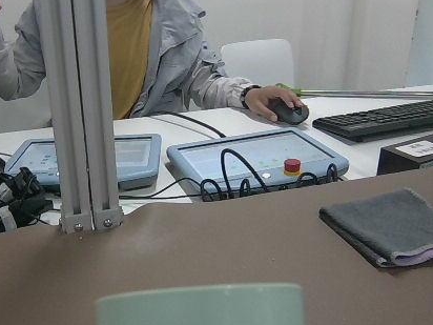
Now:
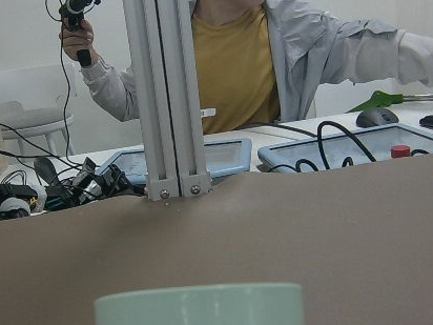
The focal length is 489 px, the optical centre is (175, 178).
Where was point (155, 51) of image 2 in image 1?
[72, 99]
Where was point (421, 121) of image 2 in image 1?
[314, 123]
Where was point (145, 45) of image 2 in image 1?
[63, 93]
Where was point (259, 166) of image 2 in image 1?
[167, 165]
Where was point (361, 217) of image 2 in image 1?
[251, 262]
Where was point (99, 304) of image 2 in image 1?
on the gripper
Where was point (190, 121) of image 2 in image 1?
[105, 162]
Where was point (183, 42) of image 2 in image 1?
[100, 92]
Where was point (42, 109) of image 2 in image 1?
out of view
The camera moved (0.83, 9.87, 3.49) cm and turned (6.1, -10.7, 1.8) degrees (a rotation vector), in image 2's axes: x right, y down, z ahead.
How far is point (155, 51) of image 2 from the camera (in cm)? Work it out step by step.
Same point in image 1: (72, 99)
Lens distortion: small
Without the rotation = (72, 99) rotated by (-6.1, 10.7, -1.8) degrees = (164, 155)
Disparity in y = 155 − 51 = 104 px
Pixels from centre = 155 − 178 = -23 px
Depth = (focal length × move down − pixels from centre × move ahead) ÷ disparity = (489 × 9.87 − (-23) × 3.49) ÷ 104 = (4826.43 − (-80.27)) ÷ 104 = 4906.7 ÷ 104 = 47.2 cm
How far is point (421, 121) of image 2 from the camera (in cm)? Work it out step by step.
Same point in image 1: (314, 123)
Lens distortion: small
Without the rotation = (314, 123) rotated by (-6.1, 10.7, -1.8) degrees = (417, 167)
Disparity in y = 167 − 121 = 46 px
Pixels from centre = 167 − 178 = -11 px
Depth = (focal length × move down − pixels from centre × move ahead) ÷ disparity = (489 × 9.87 − (-11) × 3.49) ÷ 46 = (4826.43 − (-38.39)) ÷ 46 = 4864.82 ÷ 46 = 105.8 cm
